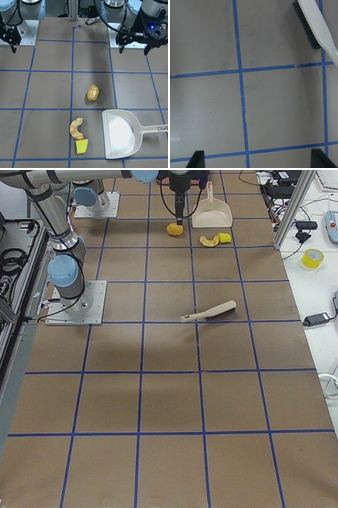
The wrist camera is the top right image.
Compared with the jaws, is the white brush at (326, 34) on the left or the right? Right, judging by the image.
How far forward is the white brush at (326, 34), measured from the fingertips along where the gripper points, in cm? About 29.3 centimetres along the axis.
